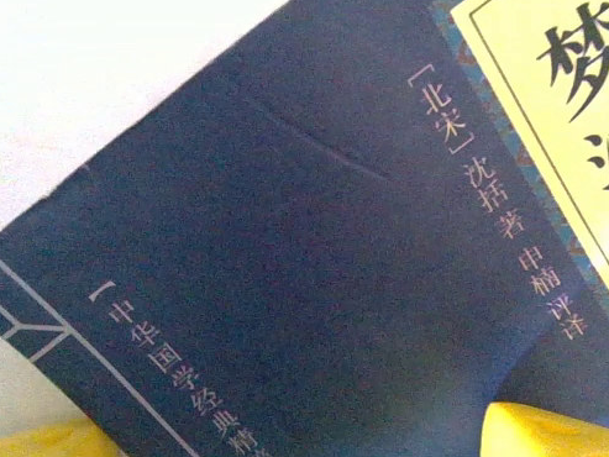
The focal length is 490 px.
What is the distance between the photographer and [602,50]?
0.08 metres

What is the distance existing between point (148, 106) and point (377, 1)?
0.122ft

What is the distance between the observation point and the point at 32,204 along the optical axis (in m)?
0.07

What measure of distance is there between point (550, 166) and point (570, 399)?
1.78 inches

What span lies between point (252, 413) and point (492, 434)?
44 millimetres

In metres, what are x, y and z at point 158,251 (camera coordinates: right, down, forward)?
(-0.023, 0.004, 0.077)

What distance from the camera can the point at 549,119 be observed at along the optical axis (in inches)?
3.15

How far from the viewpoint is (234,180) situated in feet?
0.25

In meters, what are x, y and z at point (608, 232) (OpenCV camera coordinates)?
(0.053, 0.001, 0.085)

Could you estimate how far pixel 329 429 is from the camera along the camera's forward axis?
0.09 meters

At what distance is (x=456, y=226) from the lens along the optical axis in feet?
0.27

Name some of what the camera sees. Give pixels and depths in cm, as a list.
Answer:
- book (308, 276): 8.1 cm

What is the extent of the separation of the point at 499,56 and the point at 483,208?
0.078 feet

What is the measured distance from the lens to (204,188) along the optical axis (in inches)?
2.99

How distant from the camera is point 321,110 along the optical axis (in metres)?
0.08
